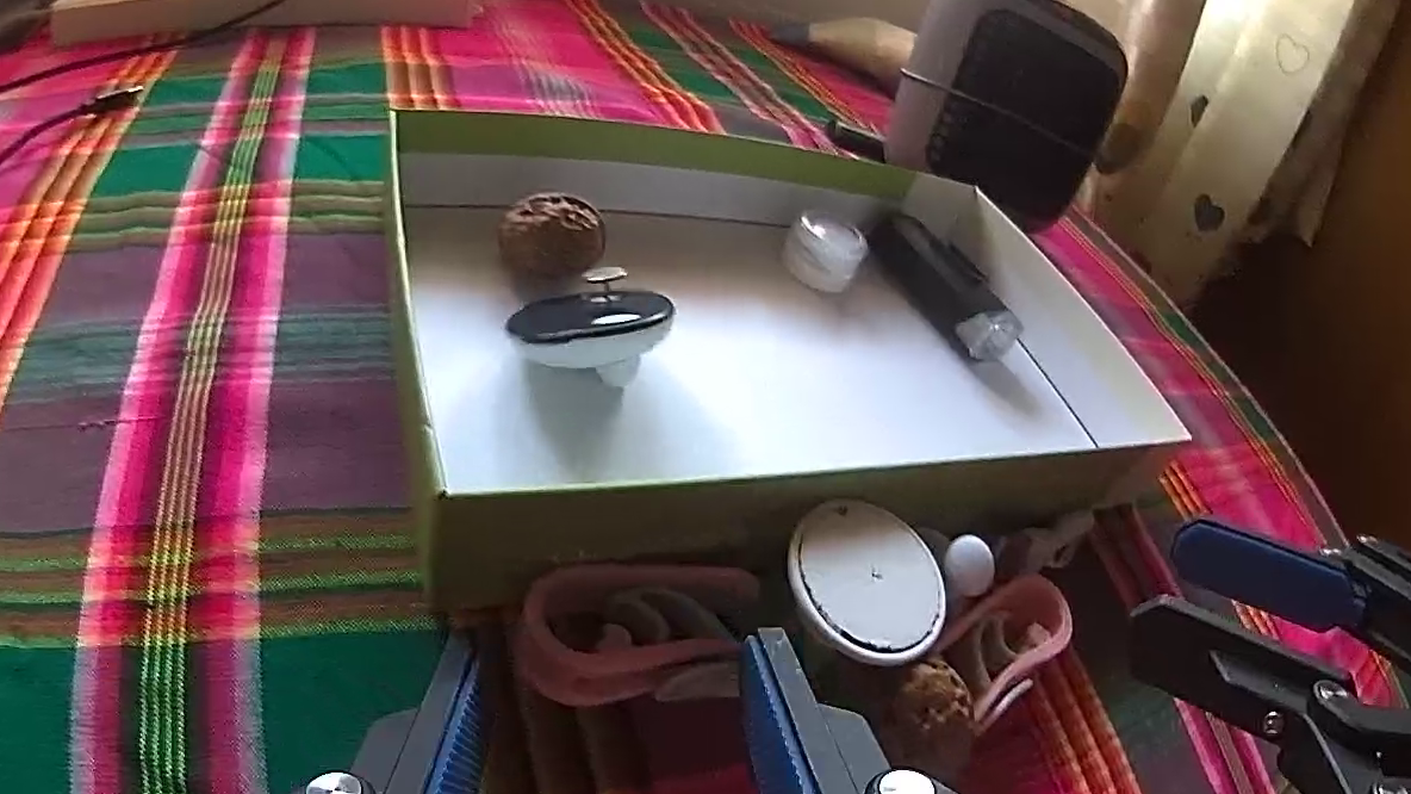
Is it correct to say that the dark cylinder at (x=944, y=285) sits farther from the camera than the black-and-white disc?
=> yes
With only the camera's flash as light, would the white round lid receive less flash light than the dark cylinder at (x=944, y=285)?
=> no
If the picture were mirrored vertically, on which side of the white round lid would the black-and-white disc show up, right or left?
=> left
If the arm is centered on the black-and-white disc and needs to be centered on the white round lid, does it move right or left in the camera view?
=> right
If a scanner moves across this frame left to right, which of the walnut or the dark cylinder at (x=944, y=285) gets scanned earlier?
=> the walnut
